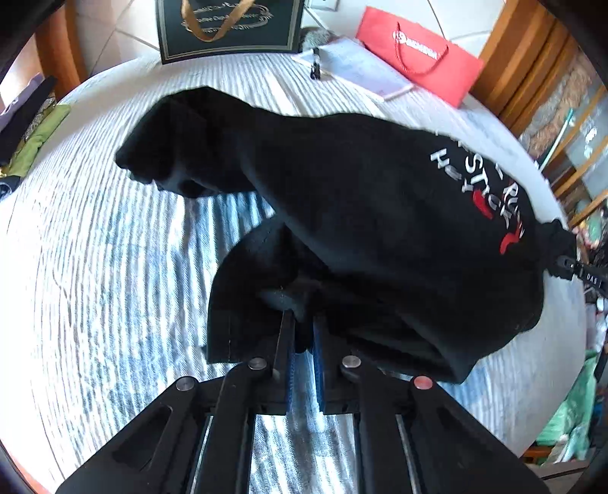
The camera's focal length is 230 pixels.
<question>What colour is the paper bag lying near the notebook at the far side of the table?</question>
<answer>The bag is pinkish red.</answer>
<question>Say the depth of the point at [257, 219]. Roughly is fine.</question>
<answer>Approximately 7 in.</answer>
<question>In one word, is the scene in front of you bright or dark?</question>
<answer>Bright</answer>
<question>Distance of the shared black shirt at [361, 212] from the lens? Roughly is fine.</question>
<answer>Approximately 6 in.</answer>
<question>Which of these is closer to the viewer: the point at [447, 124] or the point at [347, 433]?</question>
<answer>It's the point at [347, 433].</answer>
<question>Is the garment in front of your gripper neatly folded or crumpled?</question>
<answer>Crumpled and bunched up</answer>
